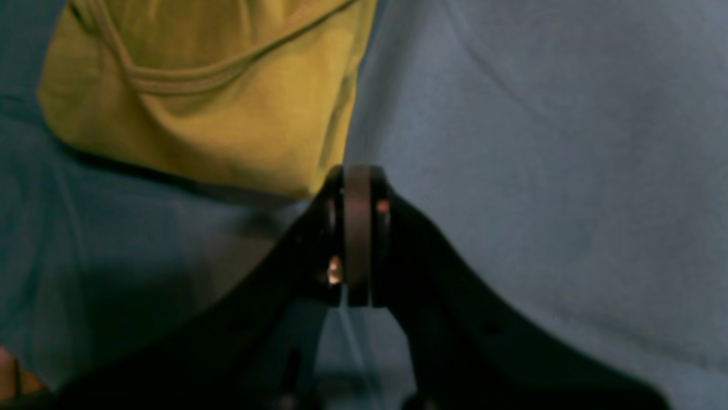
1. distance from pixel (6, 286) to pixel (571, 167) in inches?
14.3 in
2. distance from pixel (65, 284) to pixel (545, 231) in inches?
11.5 in
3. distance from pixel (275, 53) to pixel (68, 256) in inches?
8.0 in
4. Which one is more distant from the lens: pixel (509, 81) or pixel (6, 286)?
pixel (6, 286)
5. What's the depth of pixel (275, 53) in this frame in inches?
5.2 in
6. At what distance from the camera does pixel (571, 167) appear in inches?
6.1 in
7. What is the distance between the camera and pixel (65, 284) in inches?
8.4 in
